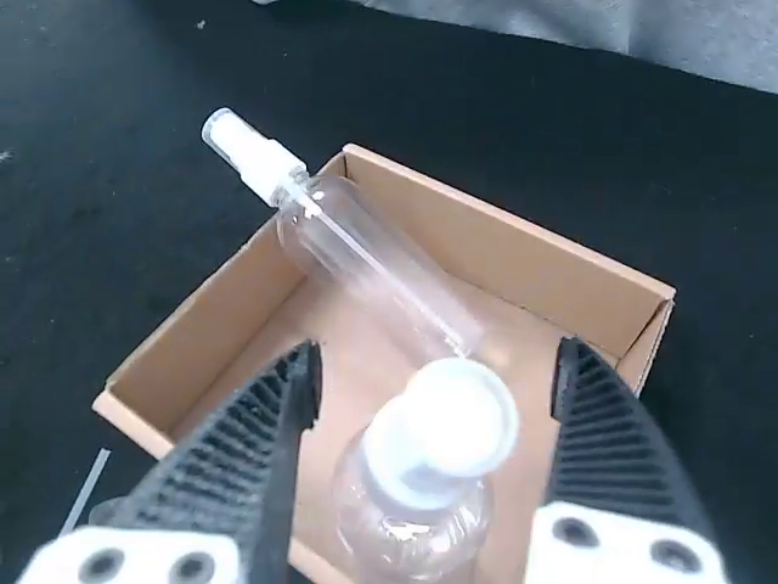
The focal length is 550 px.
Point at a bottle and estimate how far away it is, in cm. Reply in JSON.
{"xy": [331, 231], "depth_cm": 22.0}
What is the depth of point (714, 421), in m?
0.23
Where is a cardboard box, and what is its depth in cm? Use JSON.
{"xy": [530, 280], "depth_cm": 24.0}
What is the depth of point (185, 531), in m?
0.08
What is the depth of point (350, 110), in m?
0.35
